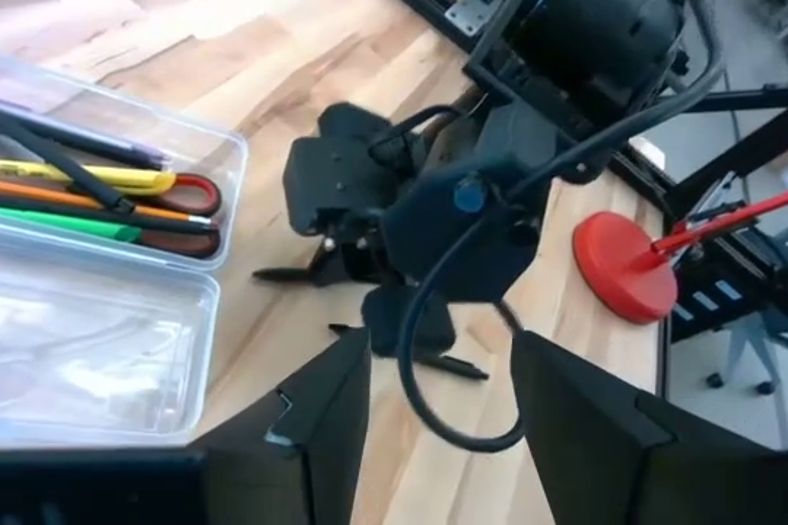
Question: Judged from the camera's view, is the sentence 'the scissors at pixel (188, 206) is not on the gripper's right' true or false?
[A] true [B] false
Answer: [A] true

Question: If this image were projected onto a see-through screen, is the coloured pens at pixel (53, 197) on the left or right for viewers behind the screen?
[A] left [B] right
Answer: [B] right

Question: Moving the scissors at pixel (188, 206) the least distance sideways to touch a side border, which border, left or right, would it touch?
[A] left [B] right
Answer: [A] left

